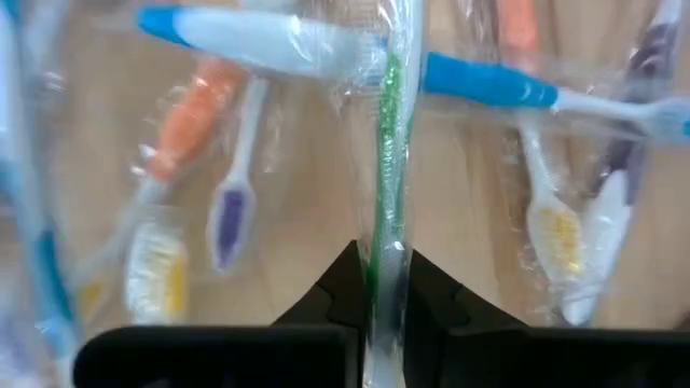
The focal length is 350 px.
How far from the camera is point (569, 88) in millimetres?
124

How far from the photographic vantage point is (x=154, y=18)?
0.289ft

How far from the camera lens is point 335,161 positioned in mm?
124

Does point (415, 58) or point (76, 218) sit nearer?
point (415, 58)

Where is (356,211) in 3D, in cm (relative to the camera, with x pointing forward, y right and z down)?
(12.8, 0.4, 0.6)

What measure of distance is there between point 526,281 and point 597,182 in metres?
0.05

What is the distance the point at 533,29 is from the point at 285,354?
5.14 inches

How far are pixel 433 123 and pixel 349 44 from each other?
46mm

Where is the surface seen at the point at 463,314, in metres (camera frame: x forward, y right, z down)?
(0.062, 0.021, 0.021)

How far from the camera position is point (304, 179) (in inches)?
4.91

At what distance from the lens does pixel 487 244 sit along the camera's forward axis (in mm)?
134

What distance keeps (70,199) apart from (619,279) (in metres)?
0.21

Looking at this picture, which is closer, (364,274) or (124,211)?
(364,274)

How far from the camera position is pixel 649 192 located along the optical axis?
13.4 cm

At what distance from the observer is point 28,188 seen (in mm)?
114

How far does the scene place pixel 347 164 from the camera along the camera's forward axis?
4.91 inches
